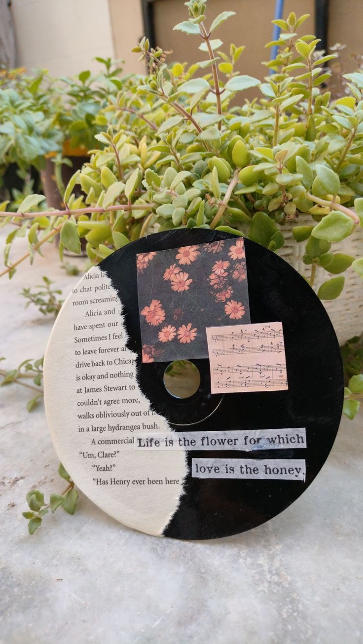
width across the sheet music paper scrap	1.1 inches
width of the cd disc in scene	4.8 inches
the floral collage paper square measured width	2.0 inches
